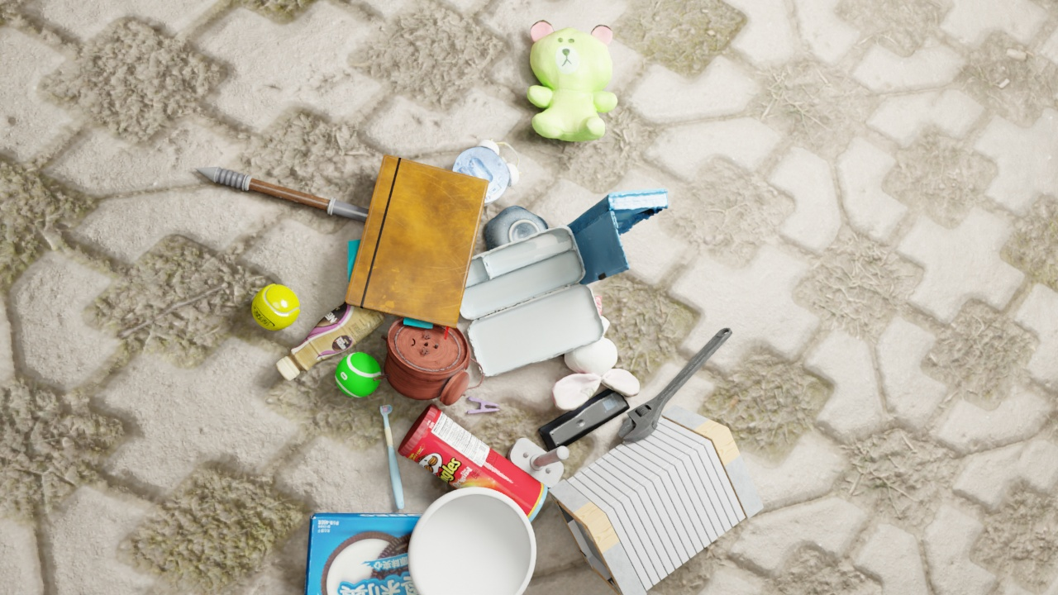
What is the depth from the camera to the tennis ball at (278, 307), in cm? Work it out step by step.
Opposite edges: (251, 307), (300, 307)
Physical size across the line of sight ≈ 7.0 cm
Size in pixels = 300 − 251 = 49 px
Focal length ≈ 760 px
Depth = focal length × physical size / size in pixels = 760 × 7.0 / 49 = 108.6 cm
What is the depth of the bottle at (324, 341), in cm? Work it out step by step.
Opposite edges: (282, 376), (374, 311)
Physical size across the line of sight ≈ 16.4 cm
Size in pixels = √((374 − 282)² + (376 − 311)²) = 113 px
Depth = focal length × physical size / size in pixels = 760 × 16.4 / 113 = 110.3 cm
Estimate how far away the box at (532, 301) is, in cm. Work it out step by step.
Opposite edges: (467, 337), (593, 294)
Physical size across the line of sight ≈ 20.2 cm
Size in pixels = √((593 − 467)² + (337 − 294)²) = 133 px
Depth = focal length × physical size / size in pixels = 760 × 20.2 / 133 = 115.4 cm
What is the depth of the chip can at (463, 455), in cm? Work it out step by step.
Opposite edges: (411, 426), (535, 516)
Physical size across the line of sight ≈ 22.6 cm
Size in pixels = √((535 − 411)² + (516 − 426)²) = 153 px
Depth = focal length × physical size / size in pixels = 760 × 22.6 / 153 = 112.3 cm
